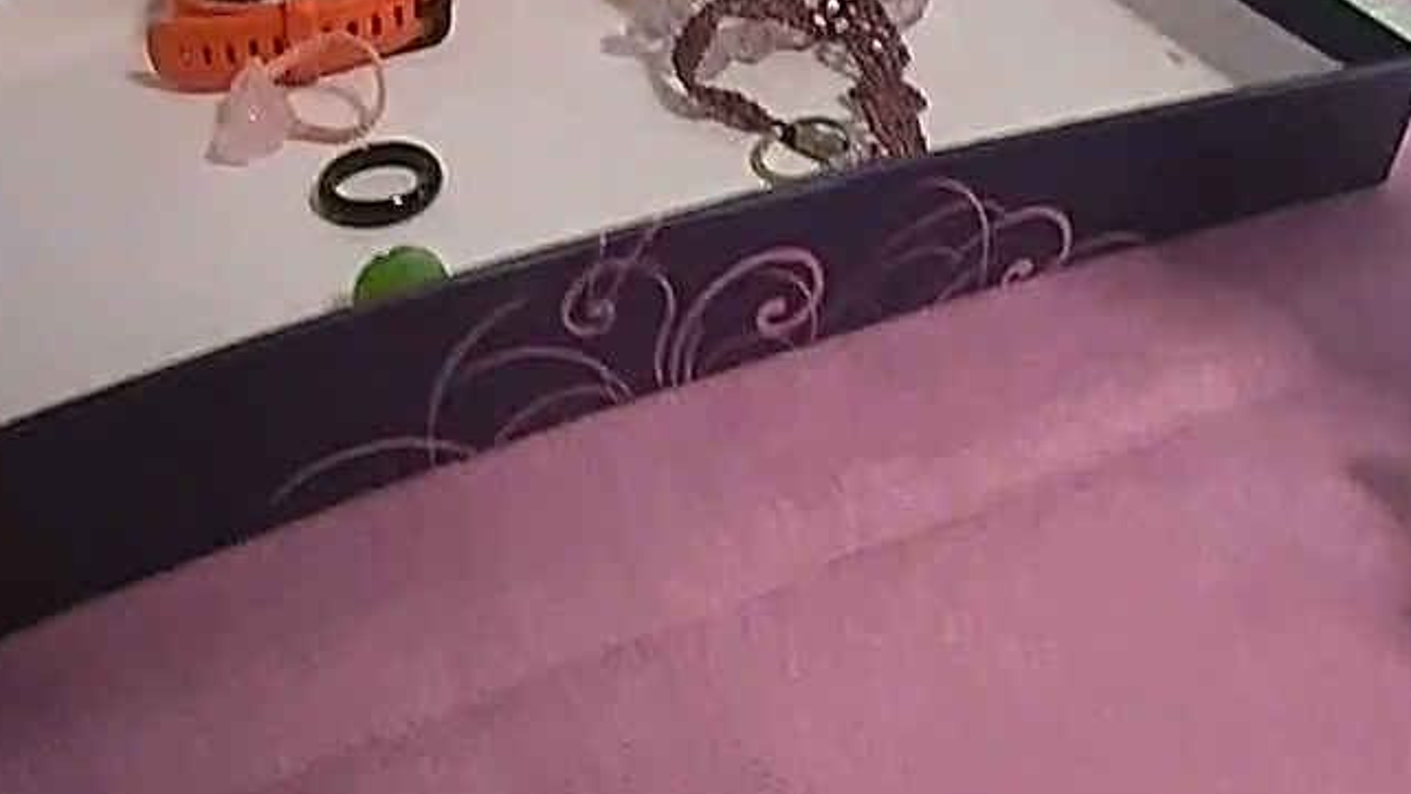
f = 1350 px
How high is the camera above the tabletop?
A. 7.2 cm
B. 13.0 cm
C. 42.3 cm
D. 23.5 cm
B.
